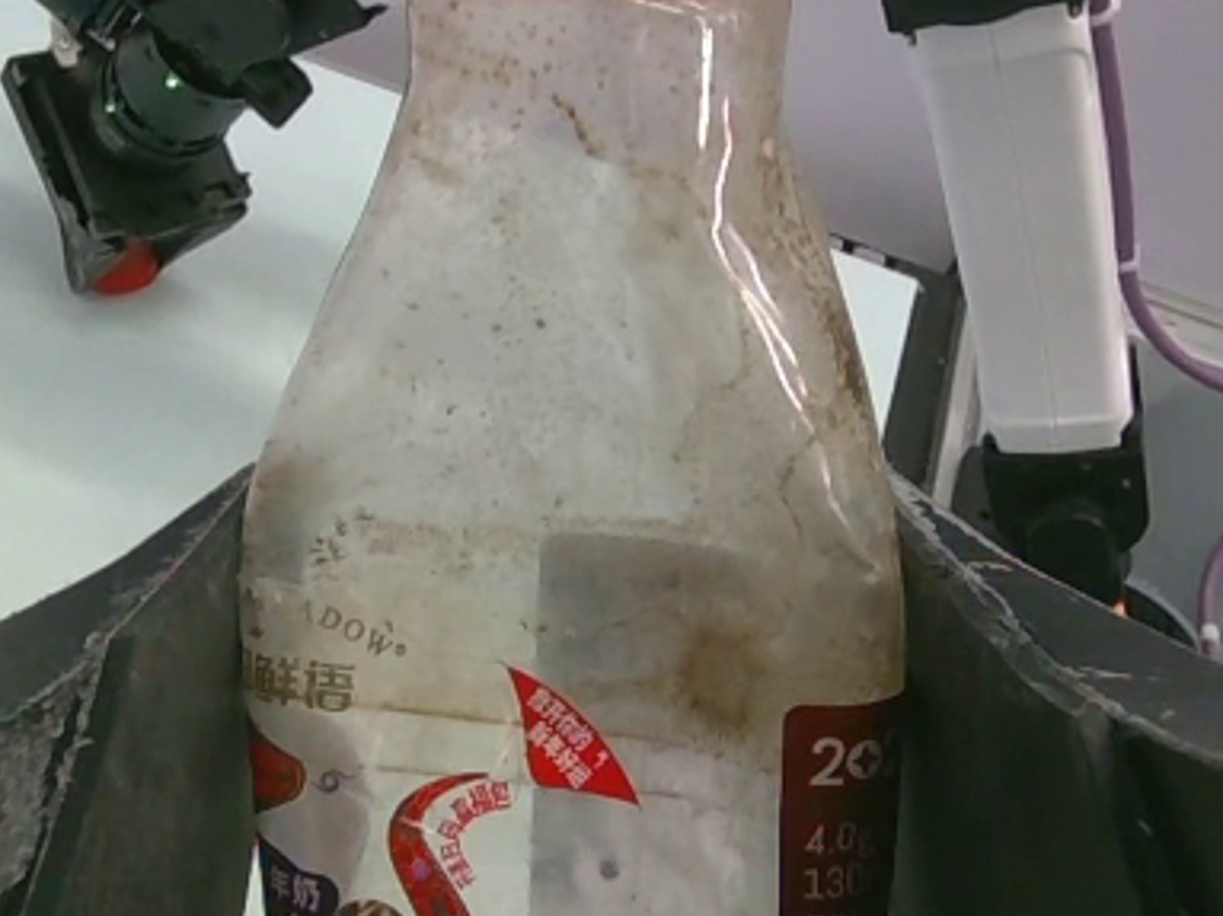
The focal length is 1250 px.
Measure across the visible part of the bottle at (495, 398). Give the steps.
Actual span ~ 5.5 cm
Edge pixels: (285, 398), (863, 398)
Apparent span = 863 - 285 = 578 px
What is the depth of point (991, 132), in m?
0.425
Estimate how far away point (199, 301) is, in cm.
67.0
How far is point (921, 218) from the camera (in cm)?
85.2
